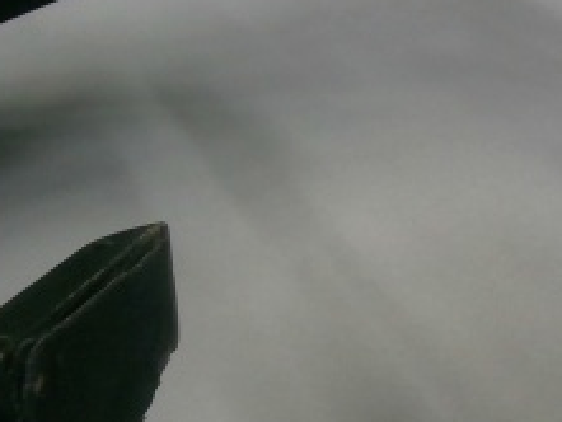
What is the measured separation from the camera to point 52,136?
0.335 meters

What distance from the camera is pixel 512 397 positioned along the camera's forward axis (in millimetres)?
157

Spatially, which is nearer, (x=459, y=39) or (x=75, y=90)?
(x=459, y=39)

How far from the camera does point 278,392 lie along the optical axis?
185 mm

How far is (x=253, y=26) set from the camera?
361mm

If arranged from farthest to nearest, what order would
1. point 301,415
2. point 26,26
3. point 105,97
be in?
point 26,26 → point 105,97 → point 301,415

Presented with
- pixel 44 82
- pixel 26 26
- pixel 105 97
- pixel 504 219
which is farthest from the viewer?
pixel 26 26

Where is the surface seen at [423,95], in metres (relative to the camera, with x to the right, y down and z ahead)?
(0.071, -0.058, 0.267)

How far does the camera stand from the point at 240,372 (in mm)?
194

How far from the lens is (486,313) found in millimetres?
178

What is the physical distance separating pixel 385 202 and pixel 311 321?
0.061 meters

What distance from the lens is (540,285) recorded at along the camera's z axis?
7.05 inches

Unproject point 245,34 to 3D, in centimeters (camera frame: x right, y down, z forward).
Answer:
(-2.0, -11.1, 35.6)

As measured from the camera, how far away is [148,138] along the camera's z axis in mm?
307

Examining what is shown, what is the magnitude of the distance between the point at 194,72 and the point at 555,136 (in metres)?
0.211

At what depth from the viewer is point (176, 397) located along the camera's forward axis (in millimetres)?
196

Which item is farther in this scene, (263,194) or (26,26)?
(26,26)

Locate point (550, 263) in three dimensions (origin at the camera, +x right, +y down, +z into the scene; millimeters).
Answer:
(96, 19, 184)

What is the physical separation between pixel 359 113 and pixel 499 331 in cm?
13.7

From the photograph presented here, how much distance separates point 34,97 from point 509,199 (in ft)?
0.973

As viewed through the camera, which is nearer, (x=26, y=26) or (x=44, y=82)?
(x=44, y=82)

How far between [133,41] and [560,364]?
13.17 inches

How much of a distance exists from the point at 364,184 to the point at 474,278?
2.67 inches
